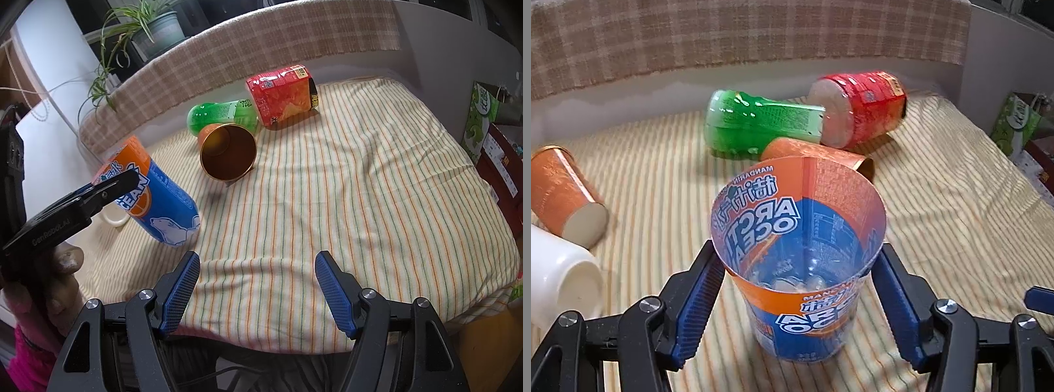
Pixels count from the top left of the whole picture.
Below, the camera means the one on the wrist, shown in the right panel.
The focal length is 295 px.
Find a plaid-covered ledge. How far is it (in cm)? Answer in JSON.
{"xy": [700, 24], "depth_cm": 30.5}
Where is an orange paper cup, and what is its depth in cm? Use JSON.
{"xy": [562, 196], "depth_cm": 17.9}
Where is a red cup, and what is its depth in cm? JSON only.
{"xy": [858, 110], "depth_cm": 28.3}
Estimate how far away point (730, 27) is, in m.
0.32
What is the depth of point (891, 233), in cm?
25.3
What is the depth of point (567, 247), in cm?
14.6
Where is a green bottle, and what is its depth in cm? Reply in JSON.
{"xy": [757, 124], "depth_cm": 27.7}
